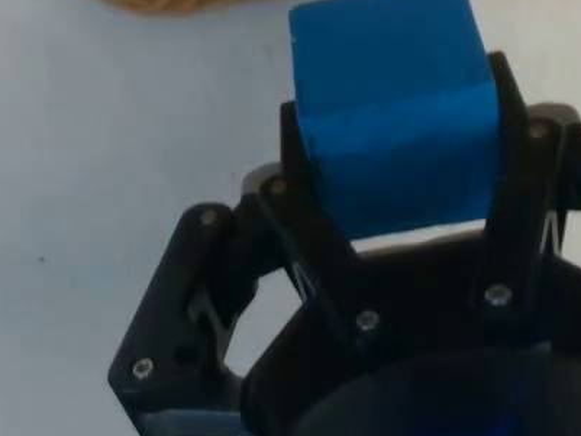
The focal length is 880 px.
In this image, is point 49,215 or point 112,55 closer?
point 112,55

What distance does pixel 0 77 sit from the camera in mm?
384

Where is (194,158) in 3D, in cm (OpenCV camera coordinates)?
(-4.5, -2.8, 41.6)

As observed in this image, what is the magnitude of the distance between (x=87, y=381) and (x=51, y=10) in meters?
0.242

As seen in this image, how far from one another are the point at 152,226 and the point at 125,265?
0.105 feet

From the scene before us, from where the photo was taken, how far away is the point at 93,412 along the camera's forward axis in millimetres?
541

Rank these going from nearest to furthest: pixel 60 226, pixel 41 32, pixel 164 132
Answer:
1. pixel 41 32
2. pixel 164 132
3. pixel 60 226

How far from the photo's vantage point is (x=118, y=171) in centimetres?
42.0

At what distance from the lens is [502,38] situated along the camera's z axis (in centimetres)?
38.1

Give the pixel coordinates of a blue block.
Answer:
[391, 102]

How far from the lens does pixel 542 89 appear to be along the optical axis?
1.309 ft

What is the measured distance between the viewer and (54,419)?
544mm

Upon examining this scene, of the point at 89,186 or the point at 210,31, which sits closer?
the point at 210,31

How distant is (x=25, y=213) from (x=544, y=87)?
0.253 meters

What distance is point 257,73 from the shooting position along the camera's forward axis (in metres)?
0.388

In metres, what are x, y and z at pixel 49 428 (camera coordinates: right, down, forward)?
(-0.151, 0.132, 0.550)

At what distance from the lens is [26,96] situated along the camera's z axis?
1.281 feet

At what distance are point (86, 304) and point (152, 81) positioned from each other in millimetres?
149
